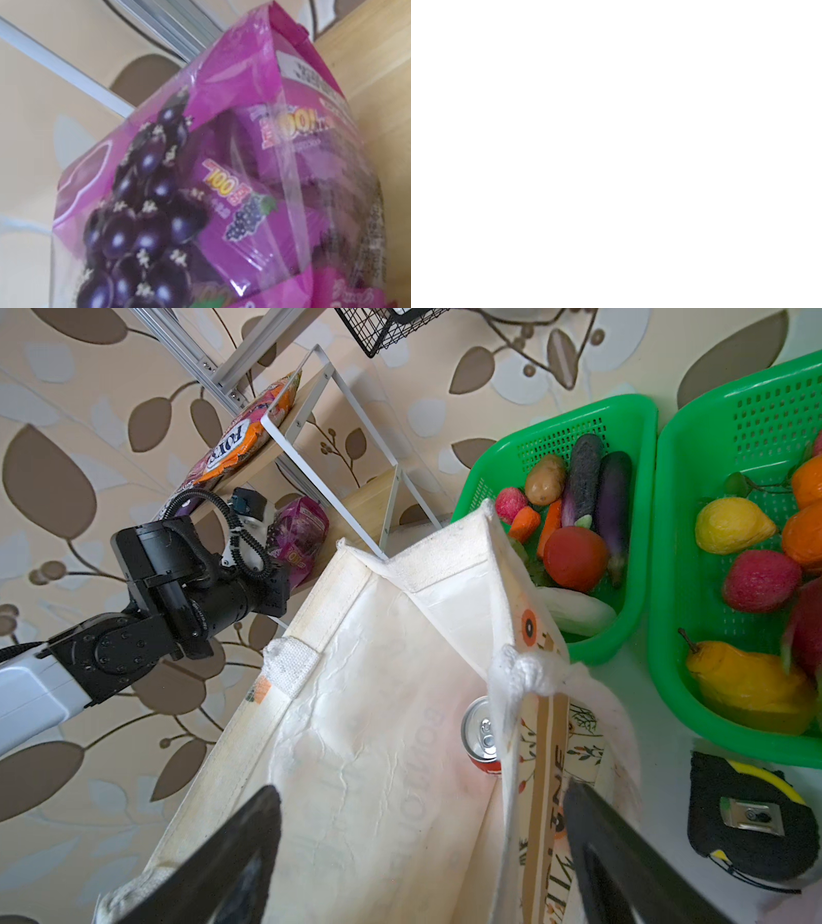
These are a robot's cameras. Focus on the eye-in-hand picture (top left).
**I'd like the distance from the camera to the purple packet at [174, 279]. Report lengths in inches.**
4 inches

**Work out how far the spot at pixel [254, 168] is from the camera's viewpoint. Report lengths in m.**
0.11 meters

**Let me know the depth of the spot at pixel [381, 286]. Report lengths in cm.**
11 centimeters

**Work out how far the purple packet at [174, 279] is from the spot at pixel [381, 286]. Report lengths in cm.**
6 centimeters

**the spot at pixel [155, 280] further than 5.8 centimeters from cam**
Yes

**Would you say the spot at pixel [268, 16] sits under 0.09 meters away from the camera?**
No

